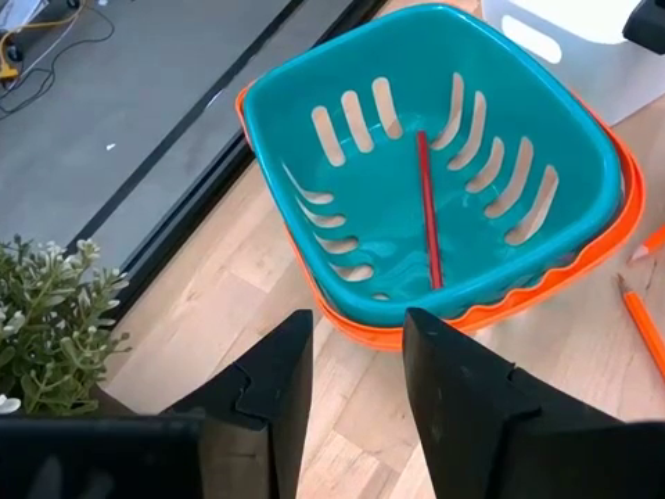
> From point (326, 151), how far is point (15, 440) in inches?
14.1 inches
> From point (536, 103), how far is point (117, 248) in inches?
Best guess: 66.0 inches.
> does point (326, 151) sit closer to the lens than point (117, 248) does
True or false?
true
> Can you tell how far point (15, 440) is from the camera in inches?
I'd estimate 1.3 inches.
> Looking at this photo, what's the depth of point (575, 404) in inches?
Close to 2.6 inches.
